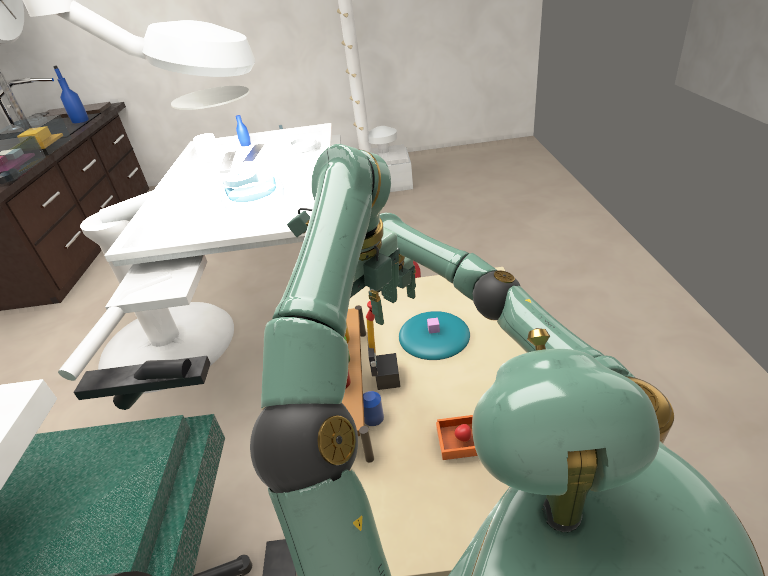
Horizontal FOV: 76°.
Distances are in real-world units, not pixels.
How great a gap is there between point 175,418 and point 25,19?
15.496 ft

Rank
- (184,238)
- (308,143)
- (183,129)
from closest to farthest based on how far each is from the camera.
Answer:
(184,238), (308,143), (183,129)

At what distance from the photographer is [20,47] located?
4.561m

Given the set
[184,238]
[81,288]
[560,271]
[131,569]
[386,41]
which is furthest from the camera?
[386,41]

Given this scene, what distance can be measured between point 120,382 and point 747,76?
6.346 m

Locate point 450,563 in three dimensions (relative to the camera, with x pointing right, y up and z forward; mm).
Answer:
(143, -593, 1054)

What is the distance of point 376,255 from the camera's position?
0.599 meters

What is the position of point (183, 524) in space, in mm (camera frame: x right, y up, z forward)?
(-591, -697, 1444)

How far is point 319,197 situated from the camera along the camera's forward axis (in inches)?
20.50

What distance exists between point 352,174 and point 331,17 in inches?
187.60

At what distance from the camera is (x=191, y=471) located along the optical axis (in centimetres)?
159.1

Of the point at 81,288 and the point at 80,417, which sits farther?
the point at 81,288

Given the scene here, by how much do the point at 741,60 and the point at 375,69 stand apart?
386.9 centimetres

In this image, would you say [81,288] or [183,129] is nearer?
[81,288]

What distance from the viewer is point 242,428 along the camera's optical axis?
2507mm

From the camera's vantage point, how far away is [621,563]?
1.502 feet

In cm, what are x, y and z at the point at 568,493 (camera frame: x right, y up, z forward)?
(16.9, -18.9, 45.0)

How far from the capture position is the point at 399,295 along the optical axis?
6.087 ft

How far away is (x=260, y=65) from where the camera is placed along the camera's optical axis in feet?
15.726

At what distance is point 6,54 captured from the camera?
4.586 m

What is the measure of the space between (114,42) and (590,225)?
3234mm

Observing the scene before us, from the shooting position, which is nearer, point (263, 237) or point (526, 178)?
point (263, 237)

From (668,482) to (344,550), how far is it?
0.355m
